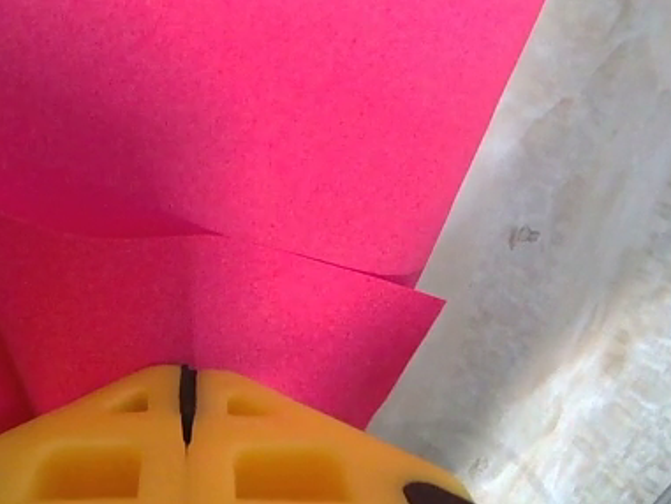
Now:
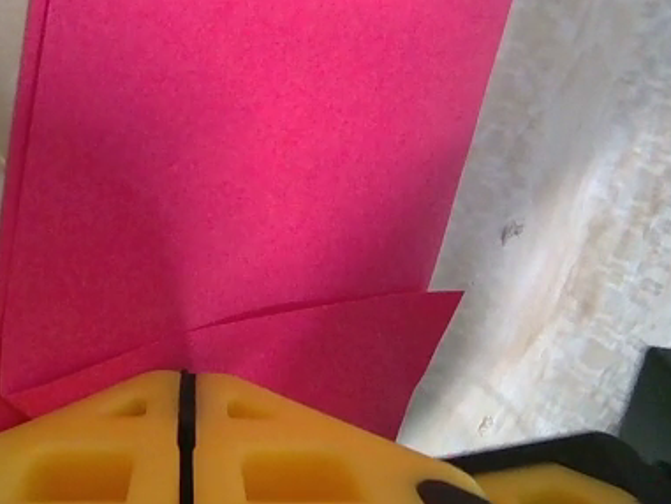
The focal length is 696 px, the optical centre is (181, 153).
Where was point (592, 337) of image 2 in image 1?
[616, 401]
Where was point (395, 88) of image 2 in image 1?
[383, 2]
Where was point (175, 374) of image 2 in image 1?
on the gripper
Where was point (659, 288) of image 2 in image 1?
out of view
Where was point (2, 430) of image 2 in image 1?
on the gripper
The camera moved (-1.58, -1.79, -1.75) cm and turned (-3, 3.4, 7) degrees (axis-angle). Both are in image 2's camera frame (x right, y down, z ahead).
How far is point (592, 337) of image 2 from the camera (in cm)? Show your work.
Match in image 1: (616, 401)
Lens distortion: too large to triangulate
Depth: about 28.3 cm
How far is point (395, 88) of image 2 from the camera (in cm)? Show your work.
Match in image 1: (383, 2)
Lens distortion: small
Without the rotation = (383, 2) rotated by (3, -3.4, -7) degrees = (319, -55)
Shift in y = -55 - 88 = -143 px
Pixels from centre = -55 - 153 = -208 px
Depth = (focal length * move down - pixels from centre * move ahead) / shift = (696 * (-1.79) - (-208) * (-1.75)) / (-143) = (-1245.84 - 364) / (-143) = -1609.84 / (-143) = 11.3 cm
